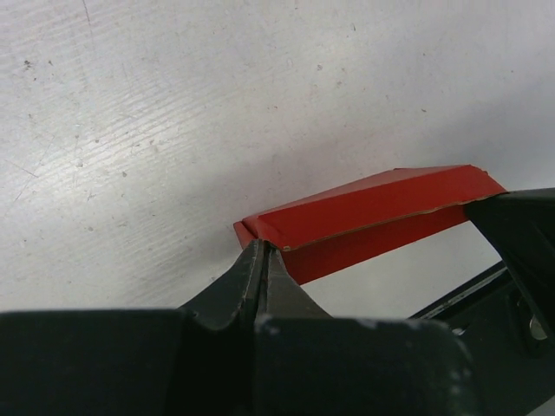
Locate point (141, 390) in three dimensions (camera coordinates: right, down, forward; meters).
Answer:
(-0.012, 0.016, 0.030)

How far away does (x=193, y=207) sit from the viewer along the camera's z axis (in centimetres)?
22.4

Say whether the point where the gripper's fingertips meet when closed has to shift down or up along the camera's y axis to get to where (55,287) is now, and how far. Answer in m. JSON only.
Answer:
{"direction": "down", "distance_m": 0.030}

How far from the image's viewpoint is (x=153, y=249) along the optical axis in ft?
0.726

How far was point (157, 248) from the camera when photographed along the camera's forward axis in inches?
8.74

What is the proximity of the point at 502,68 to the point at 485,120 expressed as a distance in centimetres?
4.3

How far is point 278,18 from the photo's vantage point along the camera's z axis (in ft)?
0.732

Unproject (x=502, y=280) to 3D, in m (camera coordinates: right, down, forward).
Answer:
(0.199, 0.060, 0.295)

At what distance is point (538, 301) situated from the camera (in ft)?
0.552

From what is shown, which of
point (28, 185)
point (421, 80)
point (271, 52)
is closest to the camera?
point (28, 185)

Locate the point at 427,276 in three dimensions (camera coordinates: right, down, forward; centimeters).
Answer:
(12.2, 5.3, 27.4)

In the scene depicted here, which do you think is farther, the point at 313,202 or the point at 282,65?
the point at 282,65

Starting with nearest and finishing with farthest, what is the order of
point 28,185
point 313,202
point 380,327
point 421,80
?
1. point 380,327
2. point 313,202
3. point 28,185
4. point 421,80

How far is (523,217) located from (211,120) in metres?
0.182

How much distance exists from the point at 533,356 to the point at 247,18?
375 millimetres

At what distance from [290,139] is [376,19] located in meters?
0.106

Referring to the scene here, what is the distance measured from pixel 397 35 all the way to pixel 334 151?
0.316 feet

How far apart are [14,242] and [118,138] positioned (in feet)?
0.286

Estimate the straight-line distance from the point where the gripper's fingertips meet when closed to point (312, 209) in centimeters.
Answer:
3.1

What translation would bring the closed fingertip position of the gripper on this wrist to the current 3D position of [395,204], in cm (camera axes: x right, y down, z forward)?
(6.2, -2.1, 1.3)

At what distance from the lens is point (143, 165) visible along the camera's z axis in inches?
8.42

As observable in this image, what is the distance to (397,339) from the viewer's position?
0.032 m

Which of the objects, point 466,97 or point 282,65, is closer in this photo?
point 282,65

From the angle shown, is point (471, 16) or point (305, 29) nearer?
point (305, 29)

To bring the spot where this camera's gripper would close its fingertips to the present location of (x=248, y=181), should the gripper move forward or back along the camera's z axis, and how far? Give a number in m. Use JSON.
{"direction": "forward", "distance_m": 0.082}

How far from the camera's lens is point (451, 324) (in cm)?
28.7

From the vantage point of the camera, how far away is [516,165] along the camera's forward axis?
28.4cm
